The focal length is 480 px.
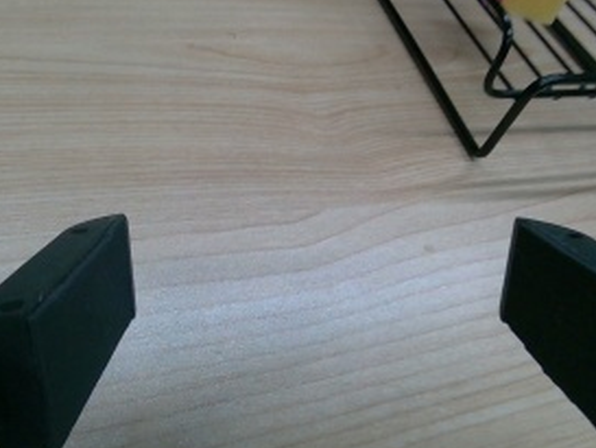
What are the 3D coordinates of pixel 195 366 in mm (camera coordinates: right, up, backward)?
(-29, -40, -133)

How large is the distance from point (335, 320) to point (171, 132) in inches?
3.66

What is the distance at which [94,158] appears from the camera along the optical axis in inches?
6.45

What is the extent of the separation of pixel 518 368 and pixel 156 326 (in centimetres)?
11.5

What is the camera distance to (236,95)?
198 millimetres

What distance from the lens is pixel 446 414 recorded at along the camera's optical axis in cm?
14.2

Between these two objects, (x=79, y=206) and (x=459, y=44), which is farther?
(x=459, y=44)

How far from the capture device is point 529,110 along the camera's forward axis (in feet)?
0.78

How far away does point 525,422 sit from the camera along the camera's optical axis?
0.479 feet

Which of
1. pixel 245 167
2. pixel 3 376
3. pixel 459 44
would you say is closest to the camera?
pixel 3 376

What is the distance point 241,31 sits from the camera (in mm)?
223

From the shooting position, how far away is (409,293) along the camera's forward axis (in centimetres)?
16.2

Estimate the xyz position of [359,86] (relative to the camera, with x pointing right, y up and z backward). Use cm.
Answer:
(2.8, 6.3, -21.9)

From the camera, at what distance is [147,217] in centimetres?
15.6

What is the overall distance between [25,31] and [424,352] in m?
0.20

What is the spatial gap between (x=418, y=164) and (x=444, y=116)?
0.04 m

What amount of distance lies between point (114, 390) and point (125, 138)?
90mm

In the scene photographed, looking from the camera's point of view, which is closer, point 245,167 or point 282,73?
point 245,167

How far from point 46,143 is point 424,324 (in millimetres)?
144

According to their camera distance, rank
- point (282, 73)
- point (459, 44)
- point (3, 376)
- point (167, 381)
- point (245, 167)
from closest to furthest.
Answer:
point (3, 376)
point (167, 381)
point (245, 167)
point (282, 73)
point (459, 44)

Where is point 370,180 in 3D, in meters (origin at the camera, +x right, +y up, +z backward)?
(0.028, 0.017, -0.187)

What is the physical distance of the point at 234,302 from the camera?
146 mm

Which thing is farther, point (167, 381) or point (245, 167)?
point (245, 167)
